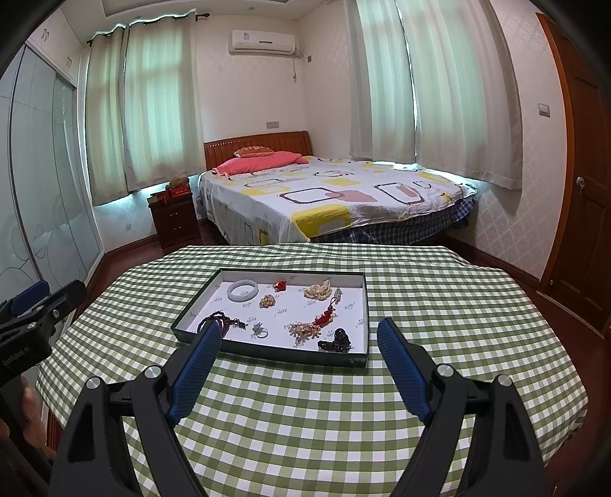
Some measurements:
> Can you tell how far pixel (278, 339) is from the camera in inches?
14.8
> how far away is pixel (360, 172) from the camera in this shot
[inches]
59.6
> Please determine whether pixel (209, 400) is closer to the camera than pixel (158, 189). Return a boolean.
True
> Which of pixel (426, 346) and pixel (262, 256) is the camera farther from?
pixel (262, 256)
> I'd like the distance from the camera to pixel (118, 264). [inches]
75.7
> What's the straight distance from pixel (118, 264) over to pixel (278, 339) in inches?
94.6
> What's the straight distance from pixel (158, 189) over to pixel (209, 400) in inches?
100.3
